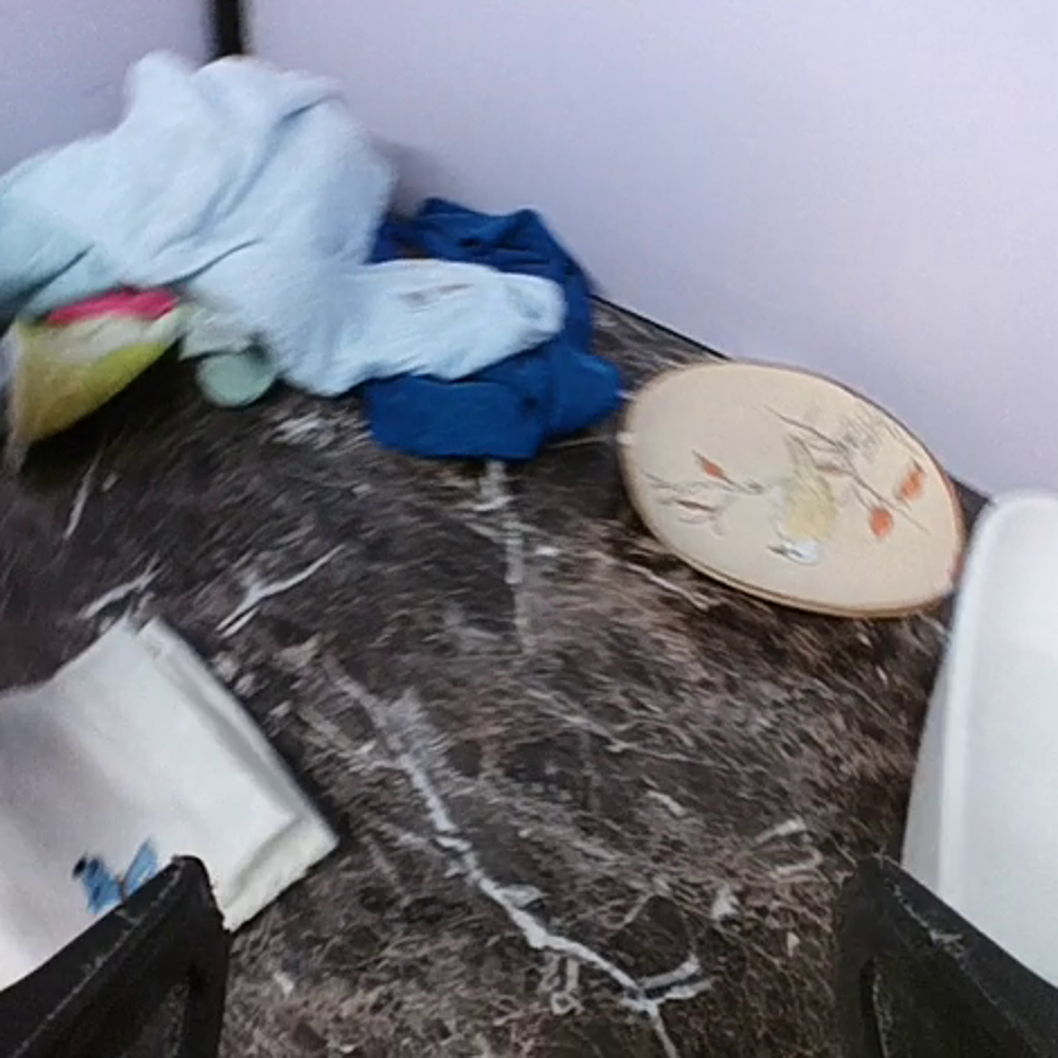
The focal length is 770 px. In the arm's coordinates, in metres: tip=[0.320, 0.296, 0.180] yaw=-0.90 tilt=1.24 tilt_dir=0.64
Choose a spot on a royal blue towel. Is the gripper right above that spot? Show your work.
Royal blue towel: at (539, 395)
Going straight down, the gripper lands at: (473, 1048)
Error right in the picture ≈ 0.018 m
Error up in the picture ≈ 0.302 m
Picture right, in the arm's axes = (cos(yaw), sin(yaw)) = (cos(-0.90), sin(-0.90)) = (0.622, -0.783)
Picture up, in the arm's axes = (-sin(yaw), cos(yaw)) = (0.783, 0.622)
Move = error right * picture right + error up * picture up = 0.018 * (0.622, -0.783) + 0.302 * (0.783, 0.622) = (0.248, 0.174) m
Goal = tip + move = (0.320, 0.296) + (0.248, 0.174) = (0.568, 0.470) m
Distance to move = sqrt(0.248^2 + 0.174^2) = 0.303 m
Lined up (within 0.02 m)? 0.303 >= 0.02, so no
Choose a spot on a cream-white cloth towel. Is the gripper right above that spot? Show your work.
Cream-white cloth towel: at (124, 764)
Going straight down, the gripper lands at: (473, 1048)
Error right in the picture ≈ -0.145 m
Error up in the picture ≈ 0.093 m
Picture right, in the arm's axes = (cos(yaw), sin(yaw)) = (cos(-0.90), sin(-0.90)) = (0.622, -0.783)
Picture up, in the arm's axes = (-sin(yaw), cos(yaw)) = (0.783, 0.622)
Move = error right * picture right + error up * picture up = -0.145 * (0.622, -0.783) + 0.093 * (0.783, 0.622) = (-0.017, 0.171) m
Goal = tip + move = (0.320, 0.296) + (-0.017, 0.171) = (0.303, 0.467) m
Distance to move = sqrt((-0.017)^2 + 0.171^2) = 0.172 m
Lined up (within 0.02 m)? 0.172 >= 0.02, so no
